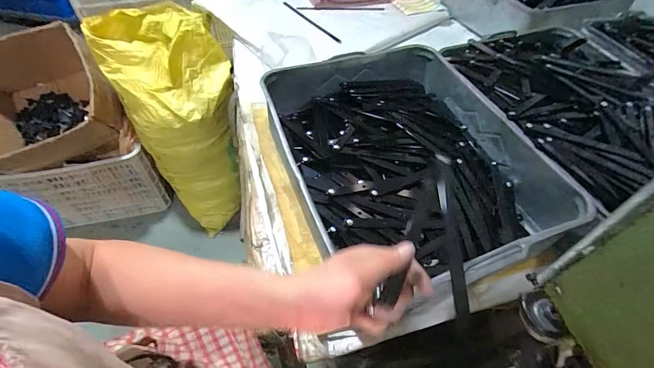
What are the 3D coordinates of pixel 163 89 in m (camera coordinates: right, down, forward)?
(-0.529, -0.306, 1.108)

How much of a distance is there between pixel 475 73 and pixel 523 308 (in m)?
0.65

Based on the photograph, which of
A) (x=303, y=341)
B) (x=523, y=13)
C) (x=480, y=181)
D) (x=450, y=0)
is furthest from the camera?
(x=450, y=0)

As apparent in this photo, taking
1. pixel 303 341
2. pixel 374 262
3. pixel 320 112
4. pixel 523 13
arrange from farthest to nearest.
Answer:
pixel 523 13
pixel 320 112
pixel 303 341
pixel 374 262

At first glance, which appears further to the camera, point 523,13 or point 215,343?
point 523,13

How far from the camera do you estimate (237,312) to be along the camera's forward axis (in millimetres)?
314

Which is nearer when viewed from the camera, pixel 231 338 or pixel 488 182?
pixel 231 338

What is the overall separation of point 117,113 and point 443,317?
4.138 feet

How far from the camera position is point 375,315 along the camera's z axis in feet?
1.05

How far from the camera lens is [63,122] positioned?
1387 mm

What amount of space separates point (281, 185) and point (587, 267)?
558 millimetres

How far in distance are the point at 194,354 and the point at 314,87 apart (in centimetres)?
54.6

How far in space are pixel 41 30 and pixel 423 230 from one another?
4.904 ft

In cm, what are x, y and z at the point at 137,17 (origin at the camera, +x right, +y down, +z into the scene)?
(-67.0, -59.1, 121.6)

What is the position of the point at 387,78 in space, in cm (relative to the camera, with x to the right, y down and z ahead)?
(13.6, -23.9, 77.5)

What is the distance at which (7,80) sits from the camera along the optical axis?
4.361 feet

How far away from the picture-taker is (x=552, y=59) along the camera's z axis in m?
0.72

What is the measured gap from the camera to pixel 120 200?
143.4 cm

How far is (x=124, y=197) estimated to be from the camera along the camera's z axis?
143.5 centimetres

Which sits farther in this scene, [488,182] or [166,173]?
[166,173]

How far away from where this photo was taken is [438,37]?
3.839 ft

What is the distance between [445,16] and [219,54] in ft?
2.55

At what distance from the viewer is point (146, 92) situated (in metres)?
1.10
